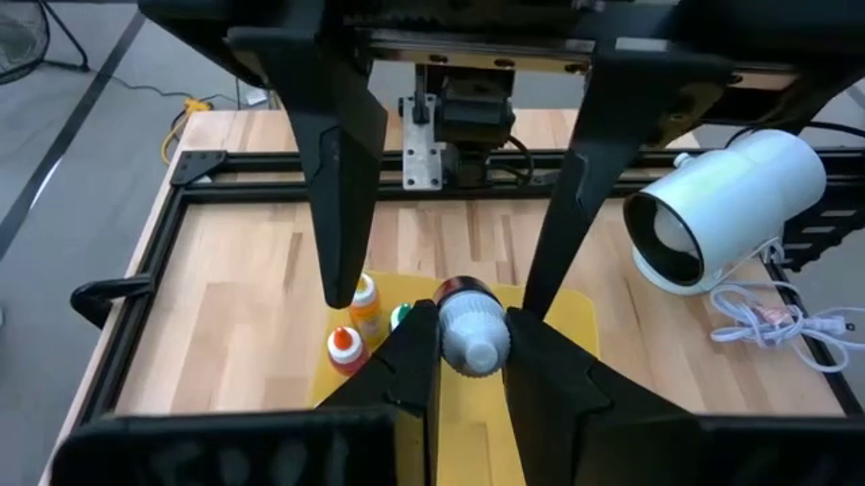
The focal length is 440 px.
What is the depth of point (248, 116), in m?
0.657
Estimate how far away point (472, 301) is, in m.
0.100
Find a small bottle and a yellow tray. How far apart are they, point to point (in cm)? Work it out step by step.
Small bottle: pixel (346, 350), depth ~ 36.0 cm
Yellow tray: pixel (479, 458), depth ~ 40.6 cm
Gap across the image ~ 15.9 cm
Depth gap = 40.6 - 36.0 = 4.6 cm
Total distance = sqrt(gap across the image**2 + depth gap**2) = sqrt(15.9**2 + 4.6**2) = 16.6 cm
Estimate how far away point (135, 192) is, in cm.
167.3
